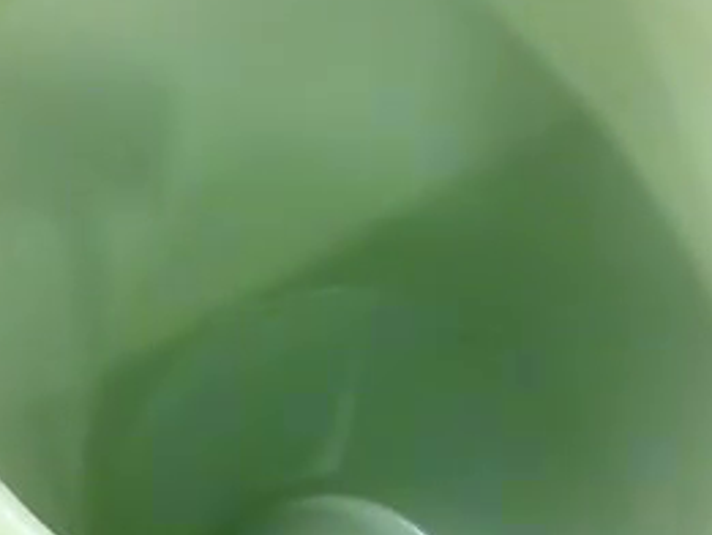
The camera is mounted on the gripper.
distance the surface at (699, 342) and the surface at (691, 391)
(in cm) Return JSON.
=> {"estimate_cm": 0.7}
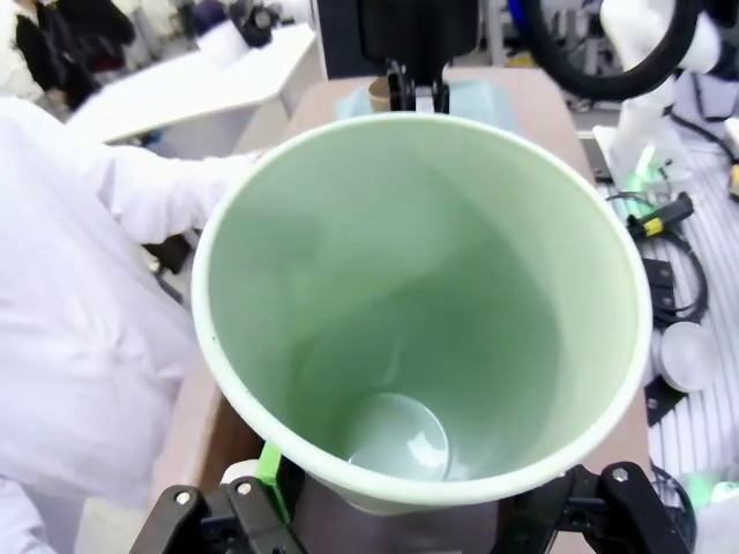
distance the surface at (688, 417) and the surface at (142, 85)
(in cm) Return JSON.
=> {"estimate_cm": 190.7}
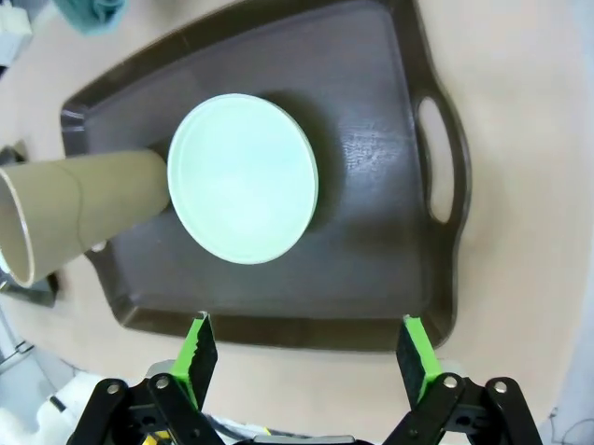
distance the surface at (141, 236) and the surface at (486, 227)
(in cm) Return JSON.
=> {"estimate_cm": 33.7}
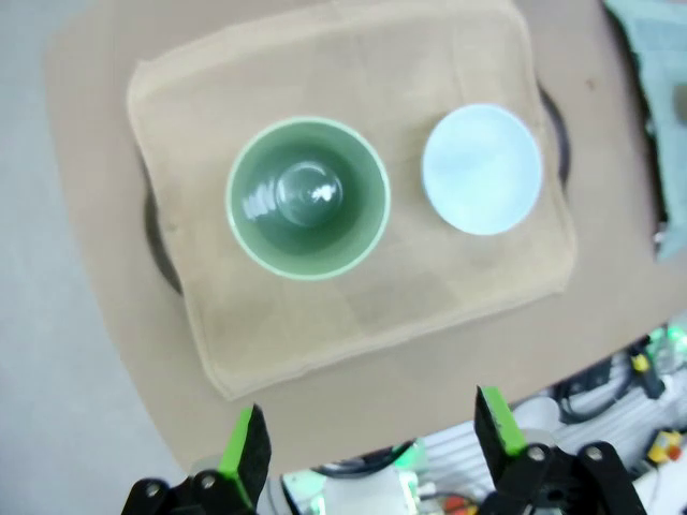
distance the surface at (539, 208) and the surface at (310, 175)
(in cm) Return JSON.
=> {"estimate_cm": 23.8}
